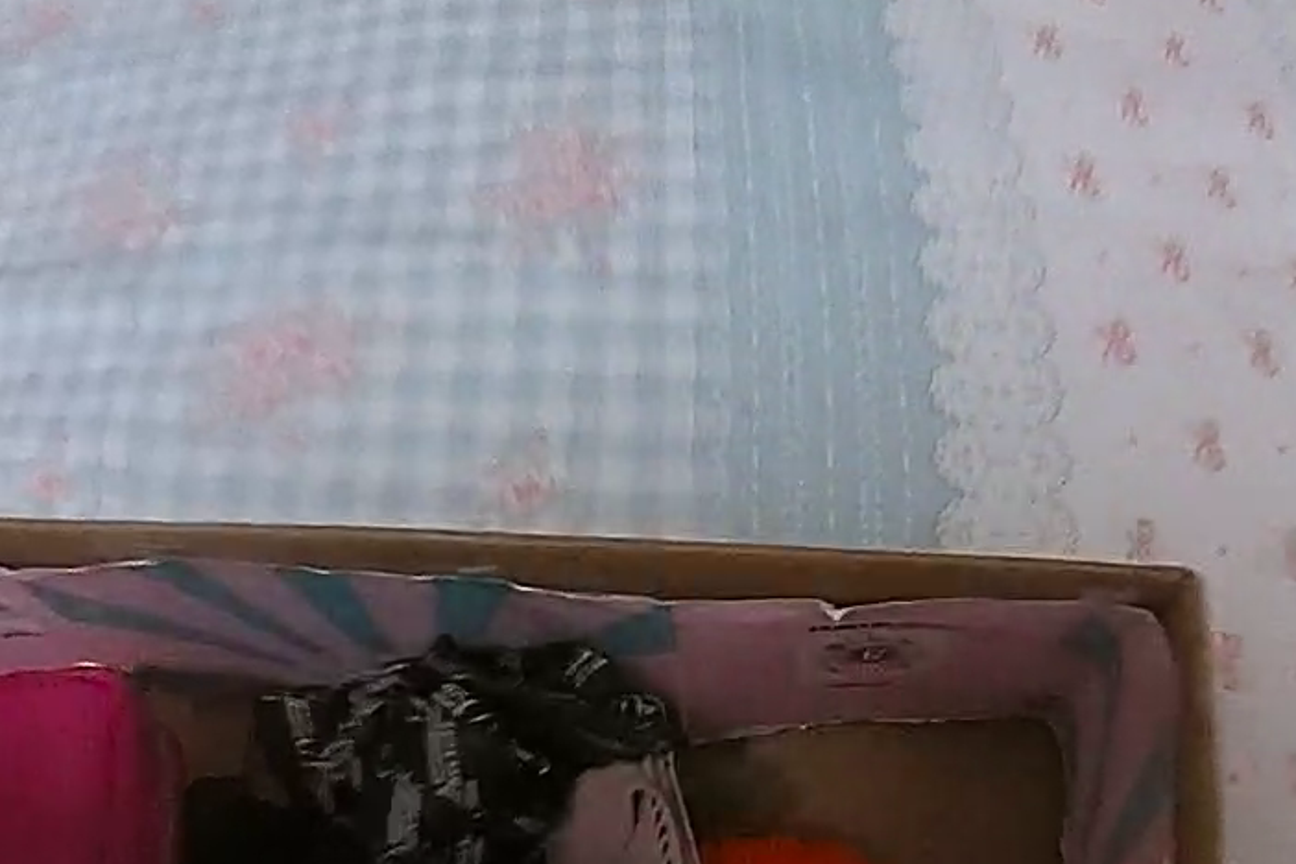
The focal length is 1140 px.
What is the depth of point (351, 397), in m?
0.341
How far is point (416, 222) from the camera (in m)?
0.355
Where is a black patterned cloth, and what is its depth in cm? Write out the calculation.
Location: (451, 754)
Edge pixels: (356, 832), (595, 650)
Apparent size = sqrt((595 - 356)^2 + (832 - 650)^2) = 300 px
Real size: about 6.5 cm
Distance from the camera = focal length * real size / apparent size = 1140 * 6.5 / 300 = 24.7 cm
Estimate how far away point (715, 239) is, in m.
0.325
